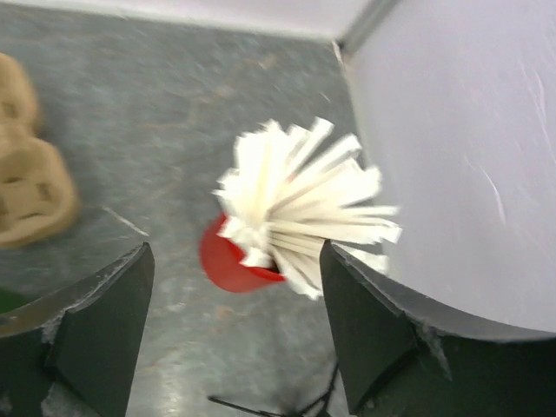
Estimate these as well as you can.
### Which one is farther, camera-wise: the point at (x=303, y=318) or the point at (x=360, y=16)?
The point at (x=360, y=16)

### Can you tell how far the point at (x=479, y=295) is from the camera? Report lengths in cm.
49.7 cm

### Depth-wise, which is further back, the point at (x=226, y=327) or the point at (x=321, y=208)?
The point at (x=226, y=327)

